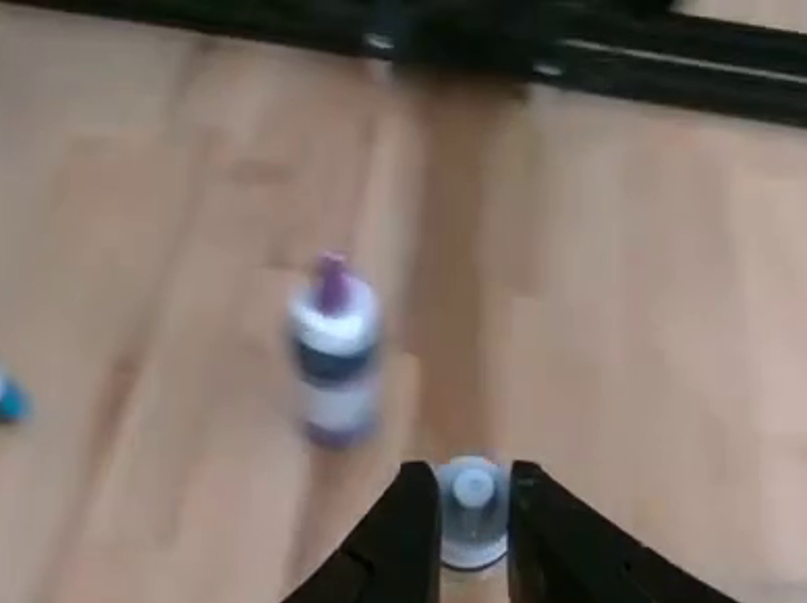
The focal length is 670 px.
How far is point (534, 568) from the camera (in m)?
0.082
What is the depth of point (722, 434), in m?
0.333
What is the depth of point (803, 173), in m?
0.427
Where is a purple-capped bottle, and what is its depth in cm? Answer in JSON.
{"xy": [332, 307], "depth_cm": 23.4}
